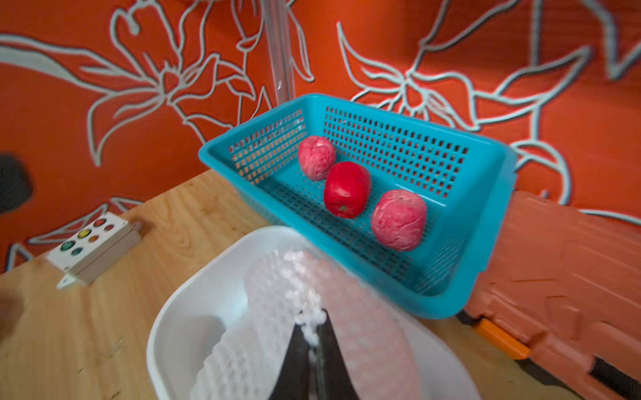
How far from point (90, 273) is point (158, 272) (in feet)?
0.281

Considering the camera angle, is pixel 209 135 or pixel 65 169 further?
pixel 209 135

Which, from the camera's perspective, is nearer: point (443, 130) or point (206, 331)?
point (206, 331)

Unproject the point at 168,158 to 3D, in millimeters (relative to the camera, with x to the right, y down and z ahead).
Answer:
(-295, -70, 457)

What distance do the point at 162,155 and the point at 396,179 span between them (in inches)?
17.78

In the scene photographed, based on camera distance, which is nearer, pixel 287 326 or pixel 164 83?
pixel 287 326

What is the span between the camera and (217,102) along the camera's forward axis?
479mm

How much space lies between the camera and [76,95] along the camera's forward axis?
335 mm

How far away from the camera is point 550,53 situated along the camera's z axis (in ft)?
0.796

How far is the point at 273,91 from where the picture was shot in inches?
22.15

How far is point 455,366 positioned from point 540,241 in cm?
17.6

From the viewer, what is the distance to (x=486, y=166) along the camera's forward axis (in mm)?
294

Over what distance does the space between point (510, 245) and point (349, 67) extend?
0.365m

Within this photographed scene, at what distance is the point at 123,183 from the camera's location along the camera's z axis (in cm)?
42.1

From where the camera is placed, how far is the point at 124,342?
248 mm

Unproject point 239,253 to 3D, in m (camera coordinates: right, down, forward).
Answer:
(-0.084, 0.061, 0.252)

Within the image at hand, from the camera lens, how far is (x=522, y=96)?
273mm
